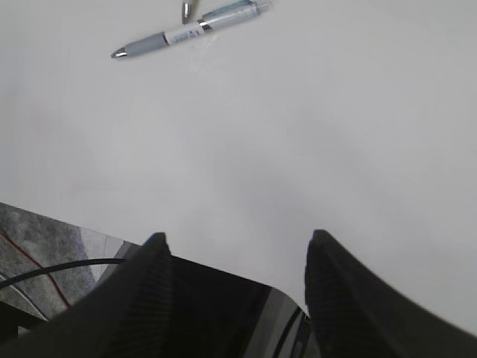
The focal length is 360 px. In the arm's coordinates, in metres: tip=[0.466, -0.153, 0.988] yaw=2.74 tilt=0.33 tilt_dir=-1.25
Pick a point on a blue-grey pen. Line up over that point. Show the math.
Blue-grey pen: at (244, 10)
Where the gripper would land: (283, 152)
Offset right in the image: about -0.036 m
Offset up in the image: about 0.118 m
Image right, in the arm's axes = (cos(yaw), sin(yaw)) = (cos(2.74), sin(2.74)) = (-0.920, 0.391)
Image up, in the arm's axes = (-sin(yaw), cos(yaw)) = (-0.391, -0.920)
Move = offset right * image right + offset up * image up = -0.036 * (-0.920, 0.391) + 0.118 * (-0.391, -0.920) = (-0.013, -0.123) m
Target = tip + move = (0.466, -0.153) + (-0.013, -0.123) = (0.453, -0.276) m
Distance to move = sqrt((-0.013)^2 + (-0.123)^2) = 0.124 m
Already lined up (within 0.02 m)? 0.124 >= 0.02, so no
